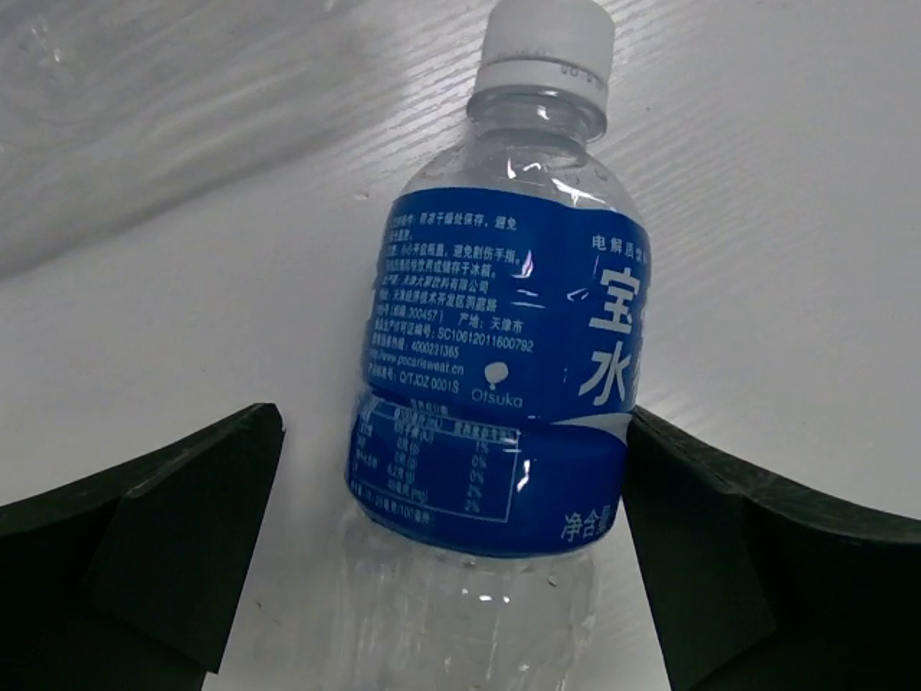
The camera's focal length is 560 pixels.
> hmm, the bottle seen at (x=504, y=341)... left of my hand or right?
Right for the bottle seen at (x=504, y=341).
